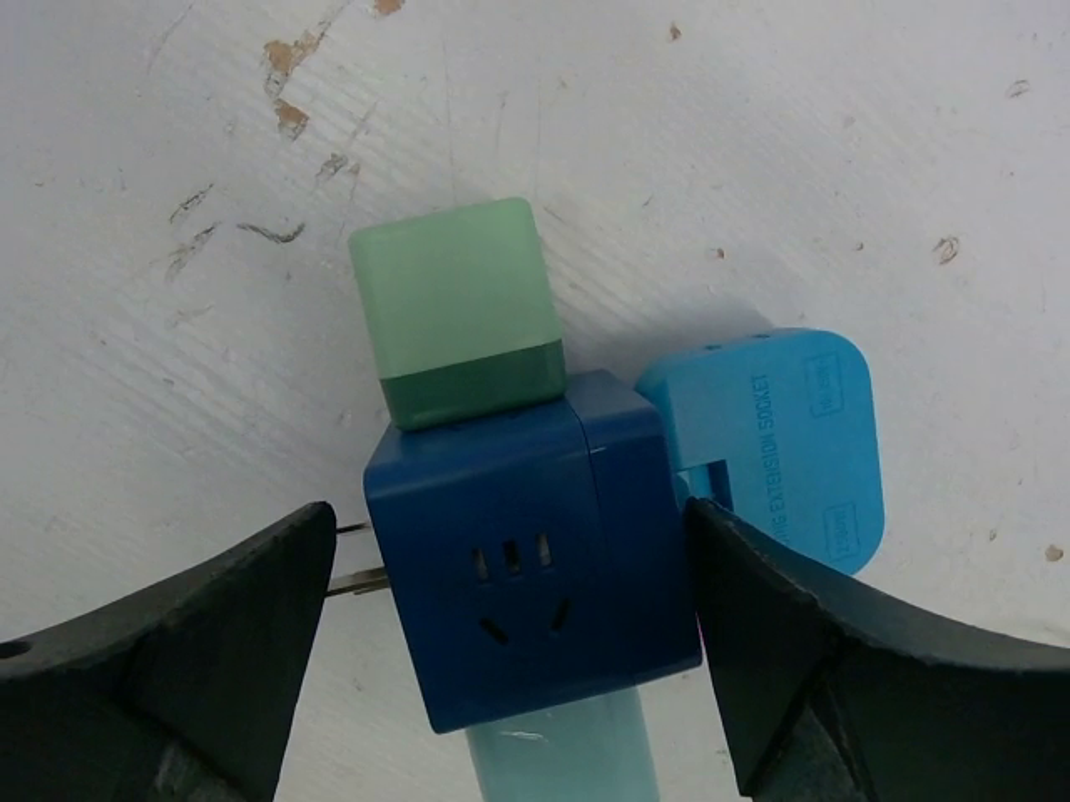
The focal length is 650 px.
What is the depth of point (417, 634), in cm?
12.4
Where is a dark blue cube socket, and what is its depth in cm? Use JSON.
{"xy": [527, 560], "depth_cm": 12.4}
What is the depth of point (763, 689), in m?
0.099
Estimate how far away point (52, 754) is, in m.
0.065
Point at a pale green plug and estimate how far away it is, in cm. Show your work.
Position in the image: (455, 326)
Opposite edges: (437, 213), (485, 415)
Apparent size = √((485 − 437)² + (415 − 213)²) = 208 px
True size ≈ 4.3 cm
Distance = focal length × true size / apparent size = 650 × 4.3 / 208 = 13.4 cm
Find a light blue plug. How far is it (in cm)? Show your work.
Position in the image: (778, 441)
Opposite edges: (691, 483), (876, 437)
Apparent size = √((876 − 691)² + (483 − 437)²) = 191 px
True size ≈ 4.6 cm
Distance = focal length × true size / apparent size = 650 × 4.6 / 191 = 15.7 cm
